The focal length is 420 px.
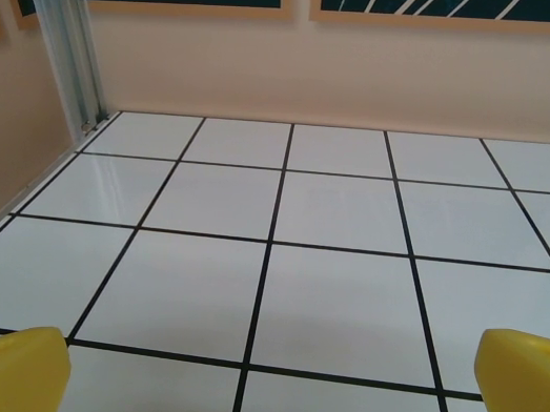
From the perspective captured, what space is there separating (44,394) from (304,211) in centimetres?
25.8

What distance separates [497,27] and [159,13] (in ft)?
1.153

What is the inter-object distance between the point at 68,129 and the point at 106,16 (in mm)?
135

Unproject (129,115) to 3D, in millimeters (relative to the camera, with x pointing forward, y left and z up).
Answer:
(472, 167, 105)

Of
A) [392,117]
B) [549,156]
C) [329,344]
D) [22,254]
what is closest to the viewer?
[329,344]

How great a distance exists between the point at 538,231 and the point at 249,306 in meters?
0.230

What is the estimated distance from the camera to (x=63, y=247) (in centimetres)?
29.1

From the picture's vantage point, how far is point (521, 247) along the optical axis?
0.304 m

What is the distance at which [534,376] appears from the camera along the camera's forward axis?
0.252ft

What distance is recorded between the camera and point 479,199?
0.352 meters

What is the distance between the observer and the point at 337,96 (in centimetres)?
47.0

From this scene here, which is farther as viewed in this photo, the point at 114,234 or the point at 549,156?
the point at 549,156

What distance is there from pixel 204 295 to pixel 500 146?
0.344 metres

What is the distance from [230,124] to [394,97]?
18.5 cm

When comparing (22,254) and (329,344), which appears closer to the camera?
(329,344)

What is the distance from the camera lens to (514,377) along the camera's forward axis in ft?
0.271

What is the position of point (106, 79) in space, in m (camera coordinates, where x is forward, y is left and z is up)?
(0.493, 0.203, 0.153)

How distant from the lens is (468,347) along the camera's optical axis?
0.767ft

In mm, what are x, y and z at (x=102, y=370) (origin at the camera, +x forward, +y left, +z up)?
(216, 90, -86)

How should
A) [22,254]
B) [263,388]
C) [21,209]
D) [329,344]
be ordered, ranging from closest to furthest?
[263,388] → [329,344] → [22,254] → [21,209]

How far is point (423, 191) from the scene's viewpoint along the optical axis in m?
0.359

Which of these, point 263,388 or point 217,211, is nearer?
point 263,388

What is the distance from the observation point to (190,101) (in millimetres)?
495
